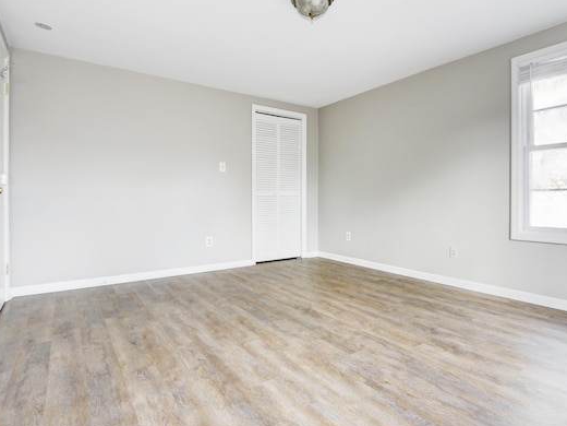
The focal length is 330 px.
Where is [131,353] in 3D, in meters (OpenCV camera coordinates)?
(-0.93, 0.86, 2.09)

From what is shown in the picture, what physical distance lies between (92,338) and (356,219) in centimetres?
343

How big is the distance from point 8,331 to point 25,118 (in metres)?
2.05

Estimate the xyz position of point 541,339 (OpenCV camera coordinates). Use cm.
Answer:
(175, 85, 212)

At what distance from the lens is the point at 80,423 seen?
4.73ft

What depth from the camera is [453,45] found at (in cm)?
303

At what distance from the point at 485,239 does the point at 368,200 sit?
164 centimetres

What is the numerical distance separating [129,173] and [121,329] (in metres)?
1.99

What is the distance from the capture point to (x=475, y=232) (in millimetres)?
3257

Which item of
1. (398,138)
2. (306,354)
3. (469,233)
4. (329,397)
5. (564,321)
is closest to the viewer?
(329,397)

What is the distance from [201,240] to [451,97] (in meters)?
3.42

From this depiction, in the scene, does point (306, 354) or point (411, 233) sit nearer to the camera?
point (306, 354)

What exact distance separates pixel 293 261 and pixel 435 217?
219 centimetres

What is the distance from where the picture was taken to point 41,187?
343 cm

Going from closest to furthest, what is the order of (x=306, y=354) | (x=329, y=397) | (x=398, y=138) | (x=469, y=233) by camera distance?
(x=329, y=397) < (x=306, y=354) < (x=469, y=233) < (x=398, y=138)

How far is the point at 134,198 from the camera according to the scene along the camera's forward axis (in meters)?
3.90

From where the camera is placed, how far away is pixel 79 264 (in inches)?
142

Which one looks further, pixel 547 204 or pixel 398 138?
pixel 398 138

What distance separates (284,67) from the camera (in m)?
3.68

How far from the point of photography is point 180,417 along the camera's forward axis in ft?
4.77

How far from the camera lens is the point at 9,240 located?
327cm

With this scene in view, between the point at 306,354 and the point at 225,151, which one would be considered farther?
the point at 225,151

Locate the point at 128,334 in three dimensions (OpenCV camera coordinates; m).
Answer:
(-1.08, 0.85, 2.38)
